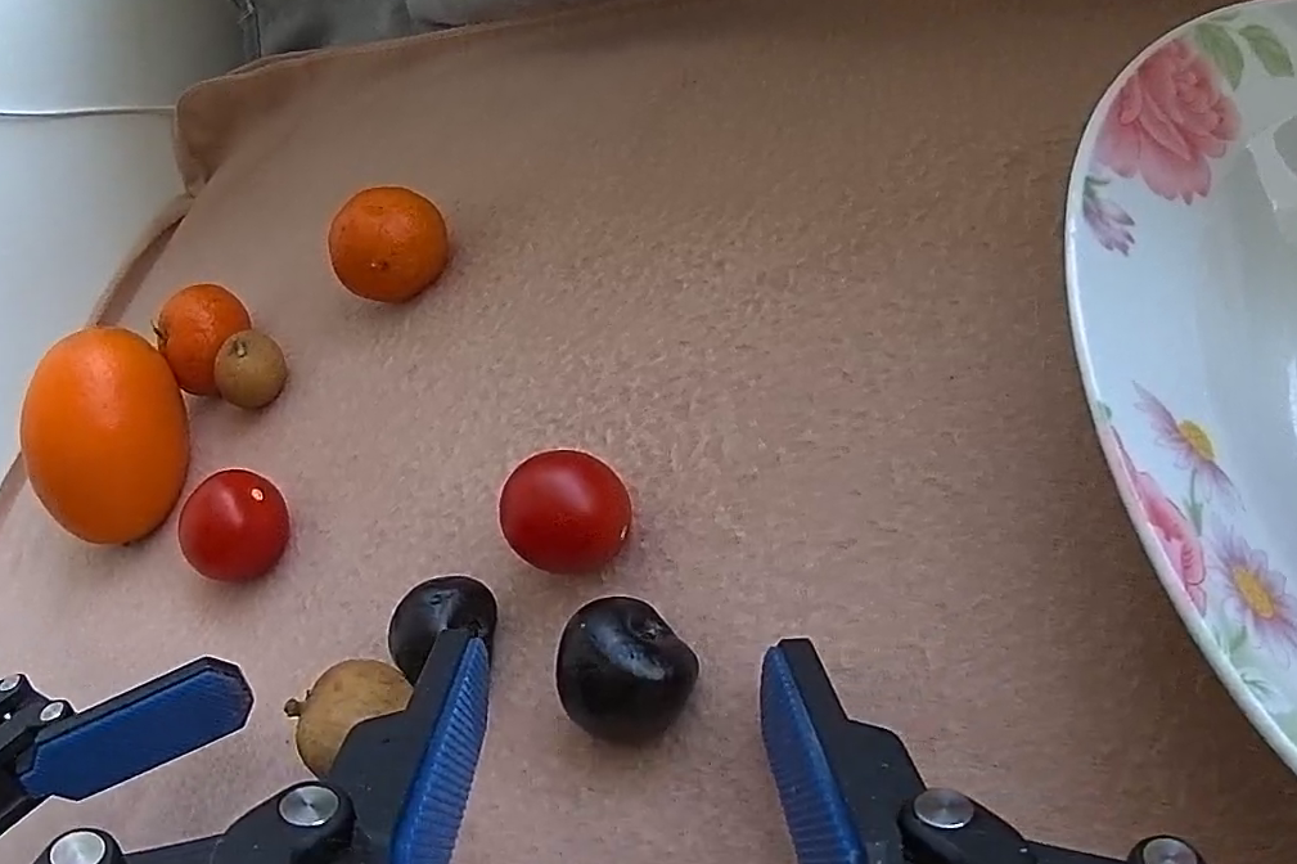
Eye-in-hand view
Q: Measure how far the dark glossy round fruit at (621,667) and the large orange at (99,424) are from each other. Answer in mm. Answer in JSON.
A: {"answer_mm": 197}
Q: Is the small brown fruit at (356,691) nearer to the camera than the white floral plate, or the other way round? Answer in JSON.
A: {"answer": "white floral plate"}
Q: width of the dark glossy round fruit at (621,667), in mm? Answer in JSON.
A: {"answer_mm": 24}
